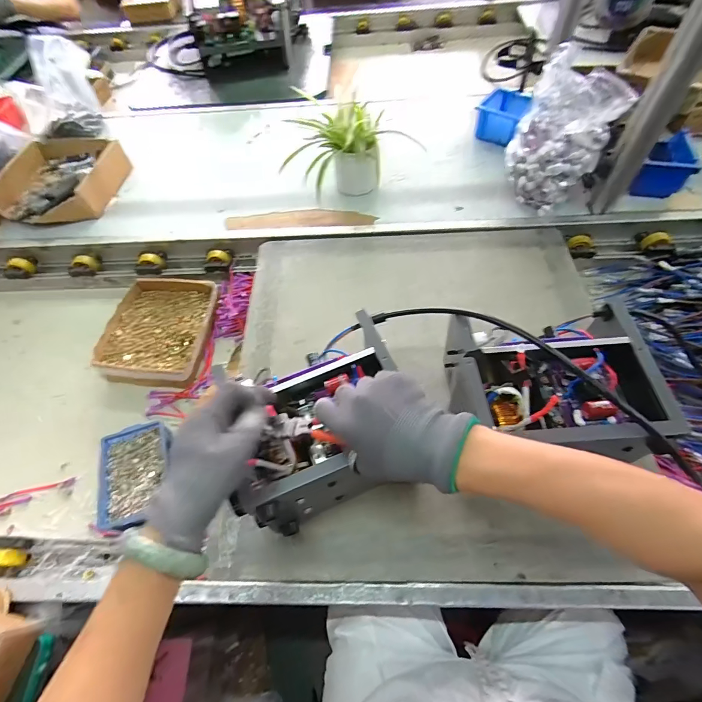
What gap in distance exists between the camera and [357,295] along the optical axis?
28.51 inches

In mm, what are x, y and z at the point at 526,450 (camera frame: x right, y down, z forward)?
(141, 80, 306)

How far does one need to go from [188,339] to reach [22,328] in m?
0.398

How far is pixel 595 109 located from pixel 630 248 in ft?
0.884

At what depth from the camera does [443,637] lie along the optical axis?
1.801 feet

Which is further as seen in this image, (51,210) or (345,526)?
(51,210)

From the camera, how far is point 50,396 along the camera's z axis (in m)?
0.709

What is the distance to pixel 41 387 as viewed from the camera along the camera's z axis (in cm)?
71.8

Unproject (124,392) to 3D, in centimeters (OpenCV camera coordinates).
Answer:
(-42.3, 7.8, 71.0)

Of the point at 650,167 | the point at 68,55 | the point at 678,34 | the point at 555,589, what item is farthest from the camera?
the point at 68,55

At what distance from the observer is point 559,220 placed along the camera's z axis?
0.750 metres

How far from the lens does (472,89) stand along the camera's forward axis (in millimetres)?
1238

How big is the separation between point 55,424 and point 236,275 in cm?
42.1

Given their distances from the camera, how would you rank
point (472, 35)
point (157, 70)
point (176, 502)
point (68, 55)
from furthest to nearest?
point (472, 35), point (157, 70), point (68, 55), point (176, 502)

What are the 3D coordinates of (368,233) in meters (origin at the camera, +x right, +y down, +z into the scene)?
(0.037, -0.245, 0.796)

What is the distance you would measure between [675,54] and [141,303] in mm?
974

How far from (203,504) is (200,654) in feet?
3.103

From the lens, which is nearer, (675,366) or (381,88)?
(675,366)

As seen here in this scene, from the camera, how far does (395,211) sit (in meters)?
0.834

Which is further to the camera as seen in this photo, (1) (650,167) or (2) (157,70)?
(2) (157,70)

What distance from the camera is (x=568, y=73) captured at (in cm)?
66.2

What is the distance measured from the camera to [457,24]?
4.402 ft

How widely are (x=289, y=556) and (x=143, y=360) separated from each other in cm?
44.5
